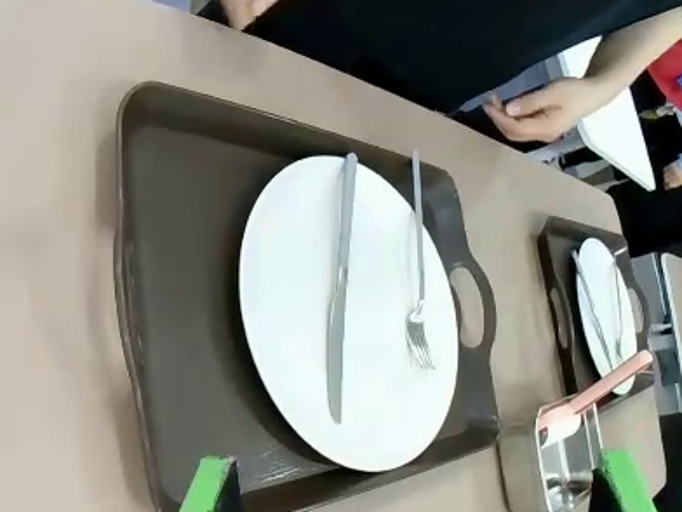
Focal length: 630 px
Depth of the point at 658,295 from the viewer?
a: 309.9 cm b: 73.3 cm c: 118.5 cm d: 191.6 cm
d
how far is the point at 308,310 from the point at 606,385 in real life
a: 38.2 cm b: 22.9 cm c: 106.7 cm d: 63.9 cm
a
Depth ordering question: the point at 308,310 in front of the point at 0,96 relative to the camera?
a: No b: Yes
a
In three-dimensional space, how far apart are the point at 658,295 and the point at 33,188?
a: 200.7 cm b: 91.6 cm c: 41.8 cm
a
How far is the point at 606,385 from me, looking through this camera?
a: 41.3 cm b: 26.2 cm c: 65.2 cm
c
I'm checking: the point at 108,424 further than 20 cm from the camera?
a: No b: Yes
b
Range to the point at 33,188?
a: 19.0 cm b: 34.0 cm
b
